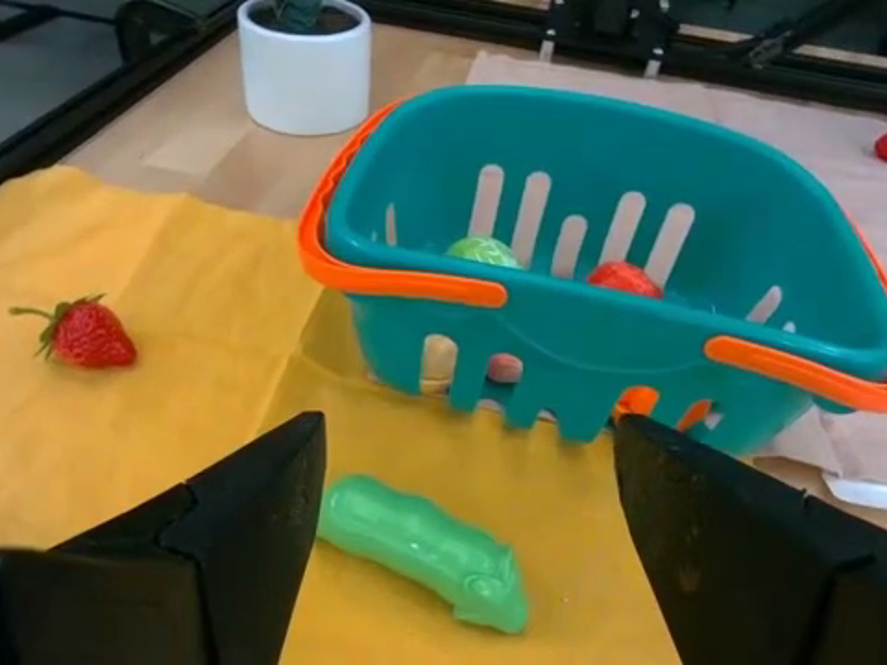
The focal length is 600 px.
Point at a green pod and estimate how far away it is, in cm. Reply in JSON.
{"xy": [387, 525], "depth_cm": 21.4}
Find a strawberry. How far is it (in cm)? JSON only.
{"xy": [85, 338], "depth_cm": 27.0}
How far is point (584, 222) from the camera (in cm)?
33.7
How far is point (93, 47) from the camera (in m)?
2.462
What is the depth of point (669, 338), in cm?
19.4
